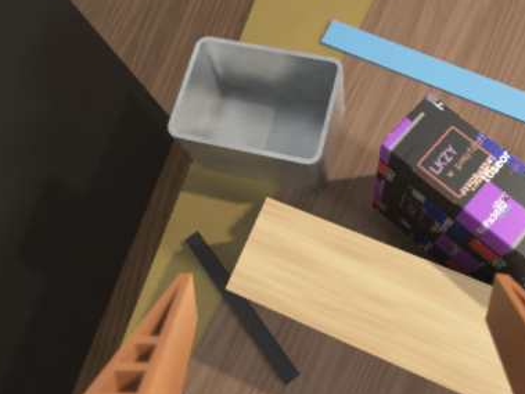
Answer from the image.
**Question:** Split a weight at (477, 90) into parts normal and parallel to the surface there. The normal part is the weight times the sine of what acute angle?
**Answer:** 90 degrees

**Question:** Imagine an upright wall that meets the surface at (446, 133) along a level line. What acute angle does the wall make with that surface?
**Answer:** 90 degrees

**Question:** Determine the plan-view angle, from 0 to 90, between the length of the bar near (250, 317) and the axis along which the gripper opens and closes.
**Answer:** 52 degrees

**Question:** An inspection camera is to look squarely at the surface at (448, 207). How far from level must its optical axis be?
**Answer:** 1 degree

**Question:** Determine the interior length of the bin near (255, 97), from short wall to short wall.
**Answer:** 11 cm

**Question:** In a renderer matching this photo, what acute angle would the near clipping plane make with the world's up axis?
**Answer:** 72 degrees

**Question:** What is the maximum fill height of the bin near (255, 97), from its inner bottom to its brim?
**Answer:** 7 cm

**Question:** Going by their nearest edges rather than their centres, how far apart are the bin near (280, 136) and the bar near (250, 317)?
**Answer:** 5 cm

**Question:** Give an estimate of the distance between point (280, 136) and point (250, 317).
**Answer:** 15 cm

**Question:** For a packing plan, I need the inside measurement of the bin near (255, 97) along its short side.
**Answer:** 8 cm

